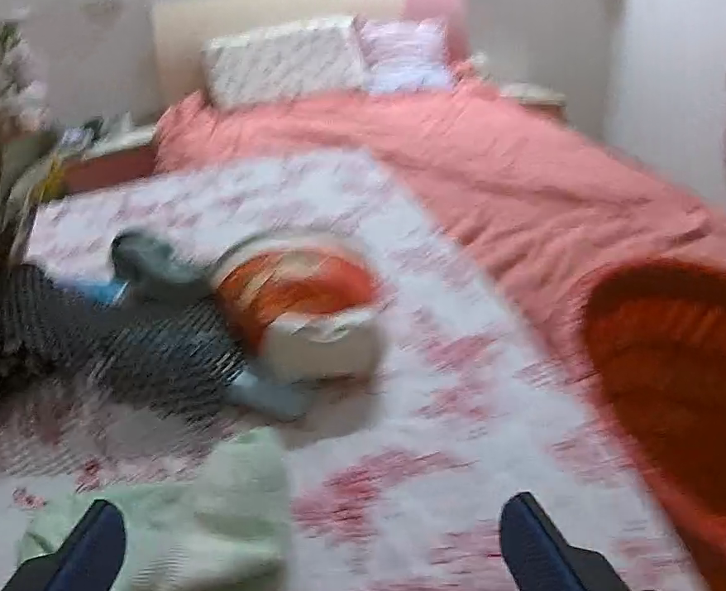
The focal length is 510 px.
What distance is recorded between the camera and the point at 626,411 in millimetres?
409

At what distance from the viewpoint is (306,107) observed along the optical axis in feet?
6.426

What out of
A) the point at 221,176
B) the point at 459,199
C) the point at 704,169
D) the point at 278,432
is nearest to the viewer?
the point at 278,432

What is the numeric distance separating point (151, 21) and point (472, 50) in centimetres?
159.5

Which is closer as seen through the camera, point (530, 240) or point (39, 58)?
point (530, 240)

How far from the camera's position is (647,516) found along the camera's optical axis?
169 millimetres

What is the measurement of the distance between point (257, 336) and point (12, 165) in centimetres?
17.0

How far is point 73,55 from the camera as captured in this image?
6.163 ft

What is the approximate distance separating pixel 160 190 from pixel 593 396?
17.34 inches

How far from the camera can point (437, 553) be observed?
0.164 metres

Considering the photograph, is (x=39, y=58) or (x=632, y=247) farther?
(x=39, y=58)

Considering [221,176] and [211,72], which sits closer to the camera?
[221,176]

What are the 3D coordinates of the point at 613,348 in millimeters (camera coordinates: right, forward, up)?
(202, 374, -37)

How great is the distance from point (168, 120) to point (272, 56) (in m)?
0.516

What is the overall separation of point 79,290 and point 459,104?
189.8cm

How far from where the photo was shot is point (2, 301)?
9.03 inches

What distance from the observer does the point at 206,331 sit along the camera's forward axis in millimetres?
247

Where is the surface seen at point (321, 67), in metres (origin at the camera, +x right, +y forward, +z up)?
(-0.159, 2.047, 0.987)

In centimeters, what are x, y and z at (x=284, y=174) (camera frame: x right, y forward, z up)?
(-7.7, 50.5, 12.4)

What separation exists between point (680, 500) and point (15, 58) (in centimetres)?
244.5

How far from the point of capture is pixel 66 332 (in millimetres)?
237

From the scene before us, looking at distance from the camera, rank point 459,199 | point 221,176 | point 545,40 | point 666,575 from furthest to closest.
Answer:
point 545,40, point 459,199, point 221,176, point 666,575

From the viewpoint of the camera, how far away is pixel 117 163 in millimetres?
1897
